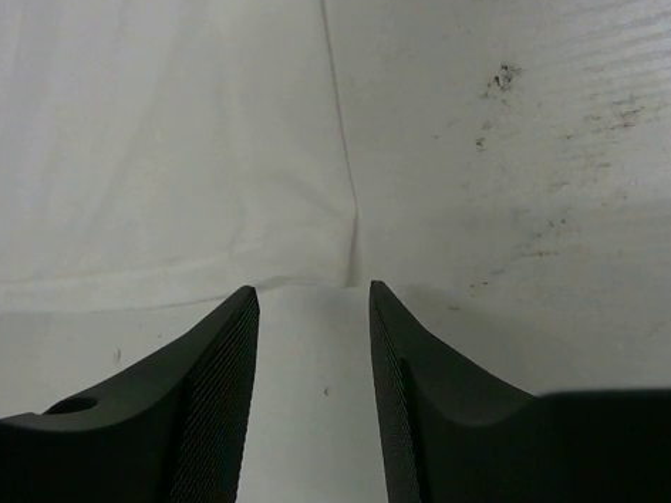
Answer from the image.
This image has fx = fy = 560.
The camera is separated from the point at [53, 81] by 0.246 metres.
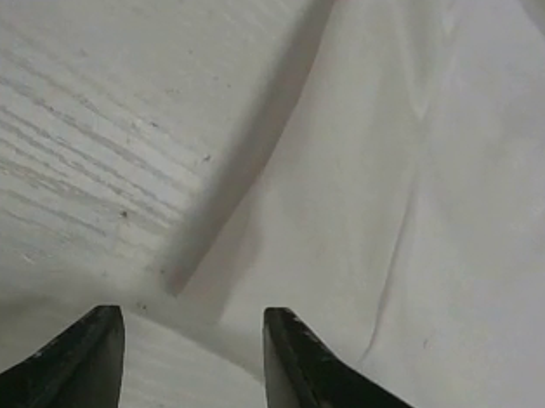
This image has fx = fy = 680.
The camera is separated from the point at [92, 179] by 0.160 metres.
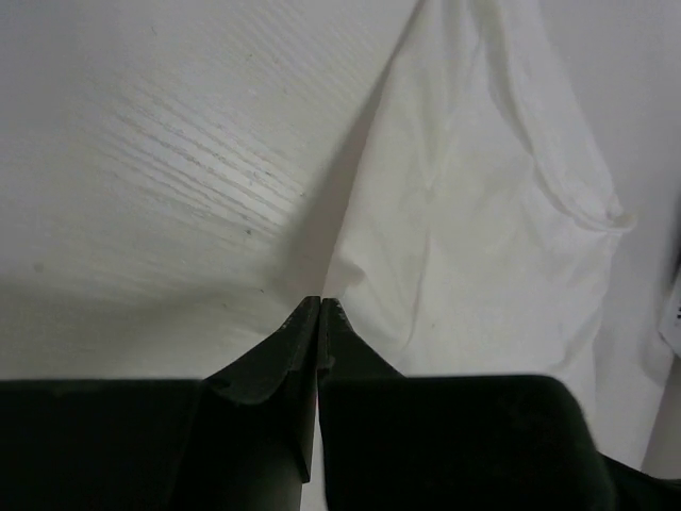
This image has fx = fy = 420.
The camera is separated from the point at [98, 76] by 0.122 metres.
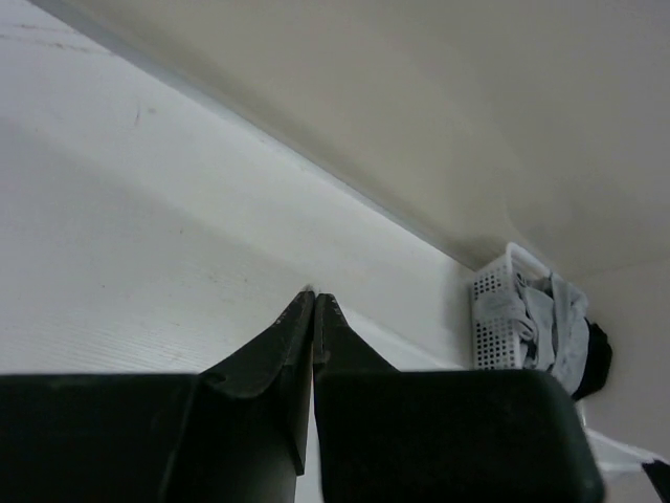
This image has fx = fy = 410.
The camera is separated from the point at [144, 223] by 0.422 metres.
